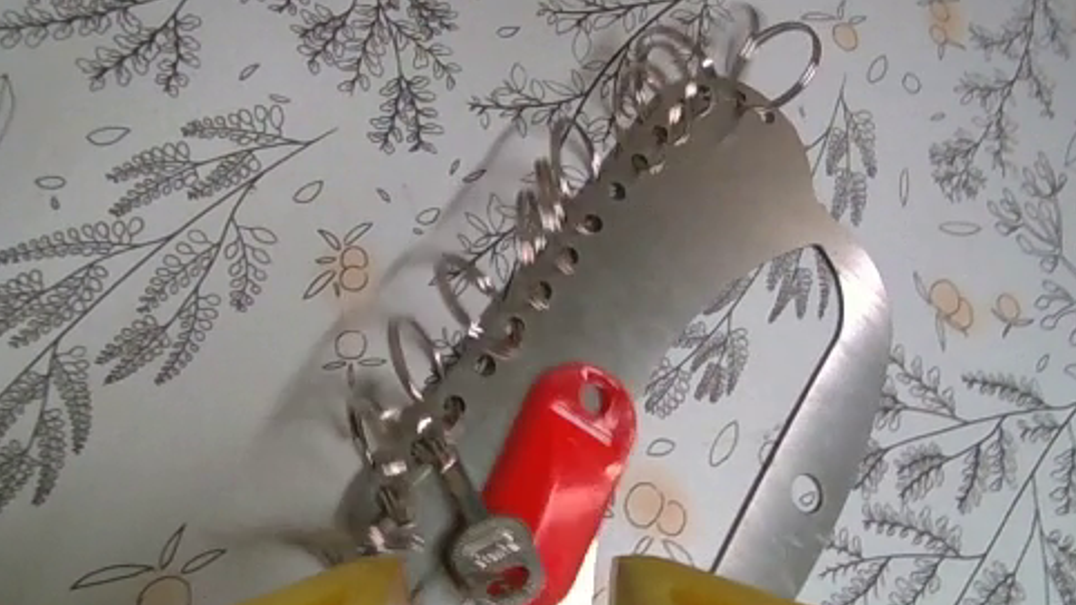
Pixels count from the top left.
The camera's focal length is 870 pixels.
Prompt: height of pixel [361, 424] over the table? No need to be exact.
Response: 0 mm

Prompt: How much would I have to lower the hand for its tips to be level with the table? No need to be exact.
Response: 61 mm

